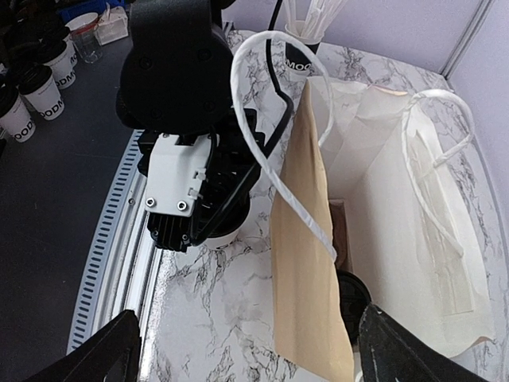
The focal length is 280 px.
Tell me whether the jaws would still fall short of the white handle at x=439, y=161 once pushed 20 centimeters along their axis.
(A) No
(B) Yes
A
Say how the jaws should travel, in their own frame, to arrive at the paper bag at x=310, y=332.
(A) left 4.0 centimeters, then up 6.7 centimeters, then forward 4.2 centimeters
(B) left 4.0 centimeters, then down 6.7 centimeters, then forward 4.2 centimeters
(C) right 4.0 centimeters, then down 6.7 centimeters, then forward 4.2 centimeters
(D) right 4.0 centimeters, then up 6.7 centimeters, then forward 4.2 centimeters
C
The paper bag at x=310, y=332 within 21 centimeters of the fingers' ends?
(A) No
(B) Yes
B
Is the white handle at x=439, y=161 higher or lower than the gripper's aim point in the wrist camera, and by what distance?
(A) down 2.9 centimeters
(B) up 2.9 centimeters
B
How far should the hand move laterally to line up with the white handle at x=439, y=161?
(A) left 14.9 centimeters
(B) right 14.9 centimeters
B
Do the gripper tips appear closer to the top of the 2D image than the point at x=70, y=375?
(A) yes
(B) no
A
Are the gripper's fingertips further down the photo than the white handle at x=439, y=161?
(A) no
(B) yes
B
